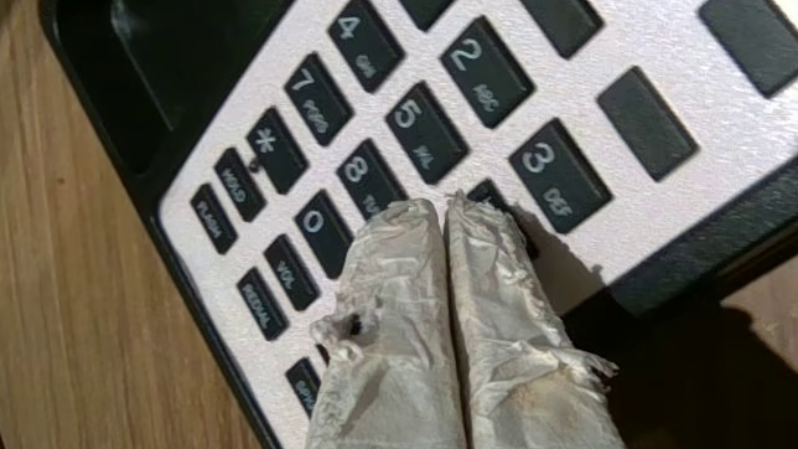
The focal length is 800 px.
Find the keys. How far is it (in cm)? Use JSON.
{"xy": [429, 134], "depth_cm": 13.1}
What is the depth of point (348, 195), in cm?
14.7
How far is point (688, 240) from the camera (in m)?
0.108
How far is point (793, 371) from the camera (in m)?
0.146
